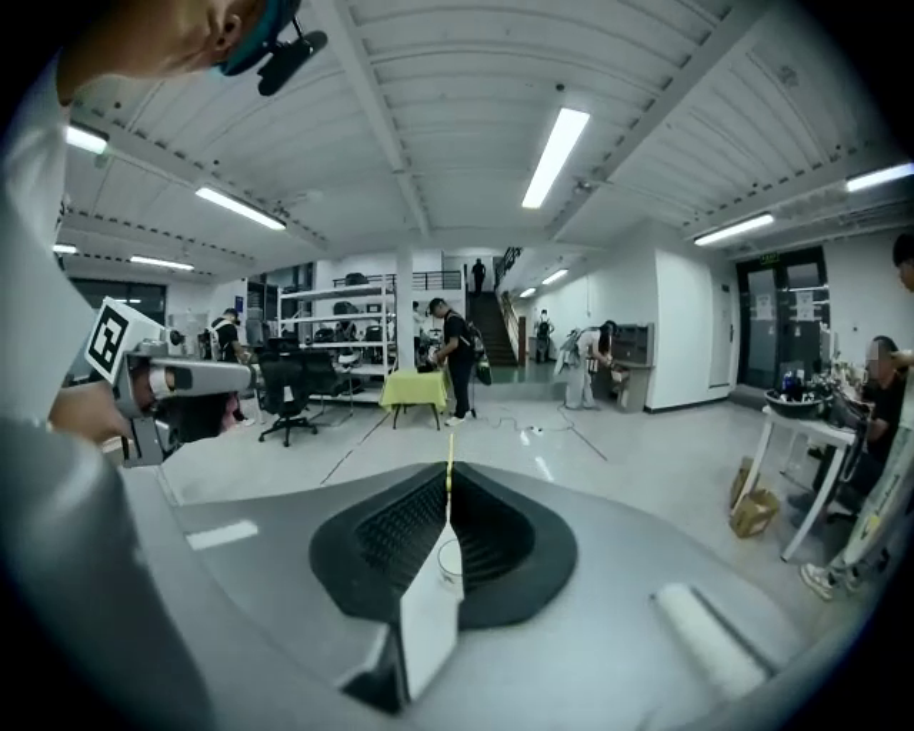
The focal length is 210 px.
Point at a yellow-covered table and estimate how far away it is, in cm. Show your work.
Position in the image: (413, 389)
Opposite edges: (380, 397), (446, 399)
Size in pixels = sqrt((446 - 380)**2 + (399 - 397)**2) = 66 px
True size ~ 77.0 cm
Distance = focal length * true size / size in pixels = 210 * 77.0 / 66 = 245.0 cm
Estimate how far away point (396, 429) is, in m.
2.567
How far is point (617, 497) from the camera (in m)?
1.195
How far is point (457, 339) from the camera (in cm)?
253.8
